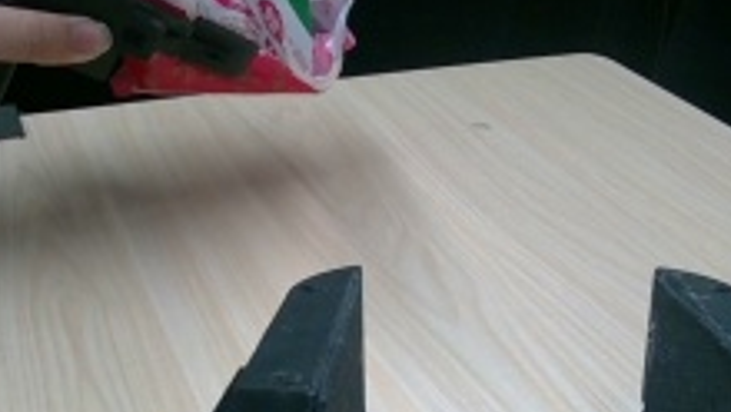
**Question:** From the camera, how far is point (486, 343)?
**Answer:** 35.0 cm.

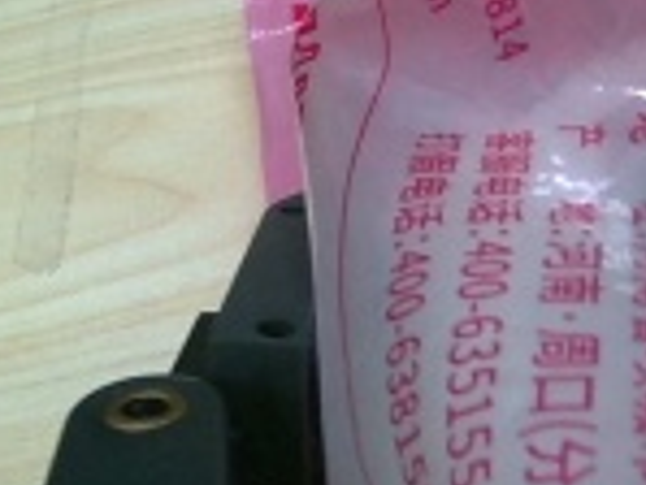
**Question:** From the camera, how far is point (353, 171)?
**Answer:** 10.5 cm.

